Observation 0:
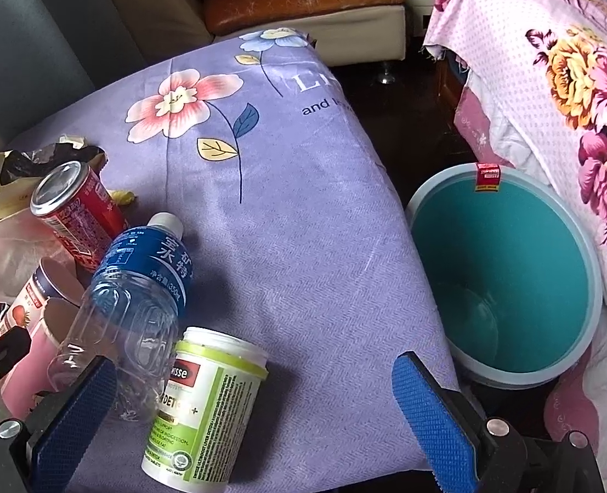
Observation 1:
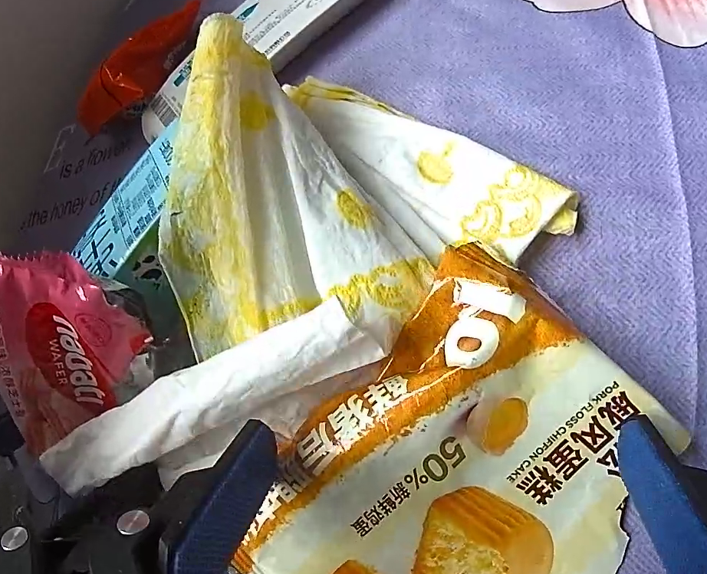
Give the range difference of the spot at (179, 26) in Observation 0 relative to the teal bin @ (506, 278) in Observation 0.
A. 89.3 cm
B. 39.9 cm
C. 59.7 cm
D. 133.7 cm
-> B
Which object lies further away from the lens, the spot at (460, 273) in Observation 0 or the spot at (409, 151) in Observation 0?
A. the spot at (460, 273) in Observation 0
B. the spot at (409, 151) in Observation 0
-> B
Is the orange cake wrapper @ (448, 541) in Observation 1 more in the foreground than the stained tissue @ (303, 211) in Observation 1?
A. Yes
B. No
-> A
